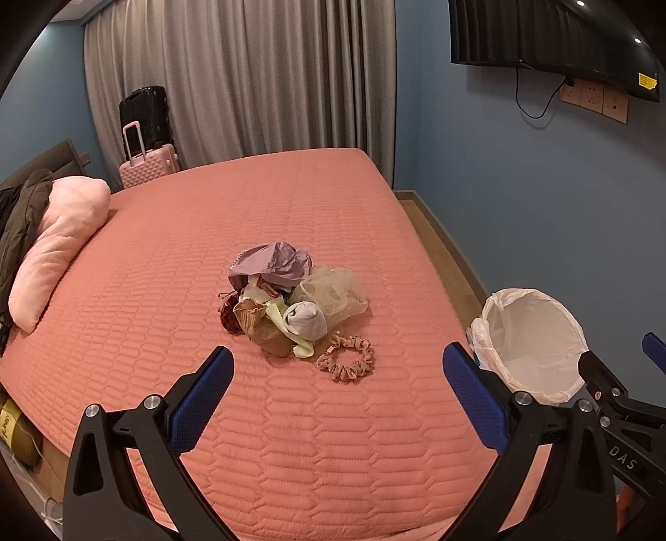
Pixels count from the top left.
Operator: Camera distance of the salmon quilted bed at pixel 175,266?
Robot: ~53.4 cm.
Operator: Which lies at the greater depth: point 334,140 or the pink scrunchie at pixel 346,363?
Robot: Point 334,140.
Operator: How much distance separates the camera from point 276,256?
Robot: ~36.4 cm.
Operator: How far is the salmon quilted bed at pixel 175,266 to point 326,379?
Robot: ~46.2 cm.
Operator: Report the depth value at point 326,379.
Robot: ~32.8 cm.
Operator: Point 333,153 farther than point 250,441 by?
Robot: ~90.0 cm.
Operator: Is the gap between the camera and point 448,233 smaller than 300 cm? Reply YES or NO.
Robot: YES.
